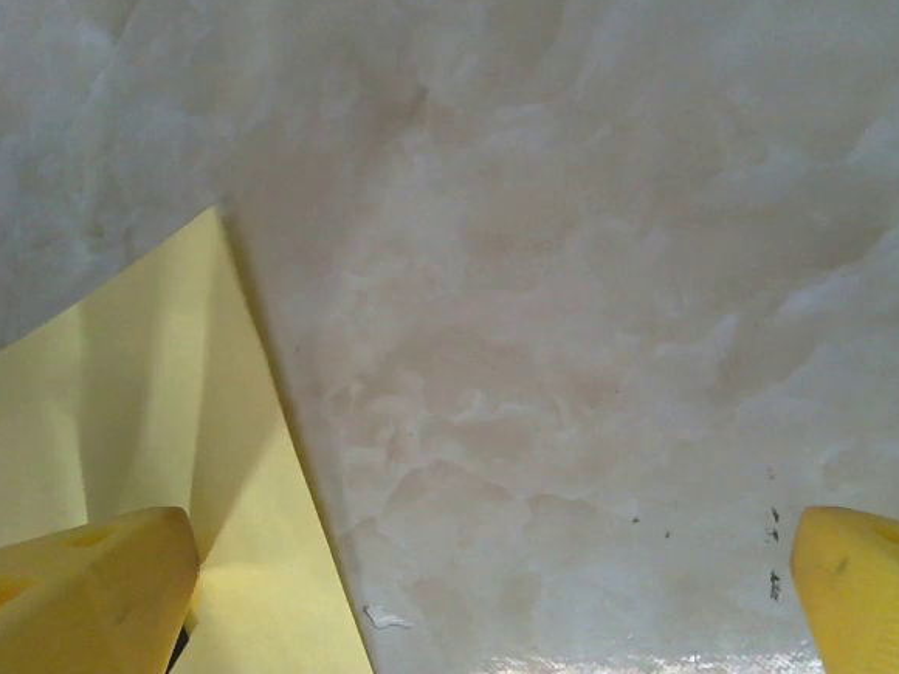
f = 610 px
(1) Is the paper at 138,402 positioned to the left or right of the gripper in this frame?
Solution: Hmm, left.
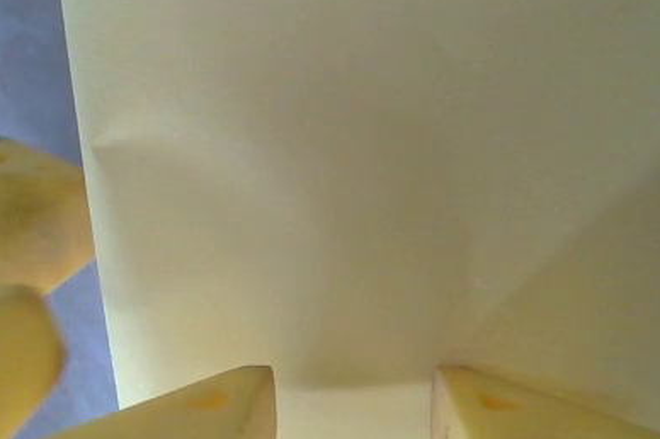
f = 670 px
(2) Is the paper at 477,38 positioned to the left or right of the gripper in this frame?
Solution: Hmm, right.
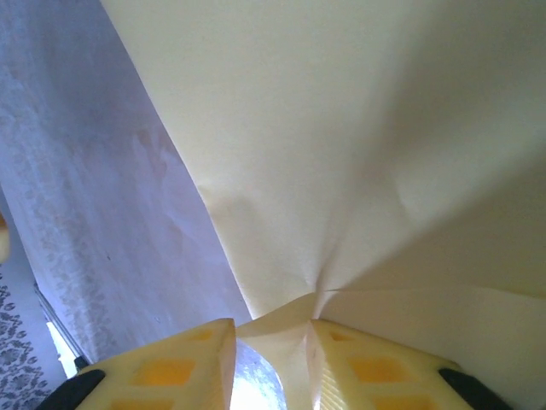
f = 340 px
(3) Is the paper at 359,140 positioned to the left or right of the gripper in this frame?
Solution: Hmm, right.
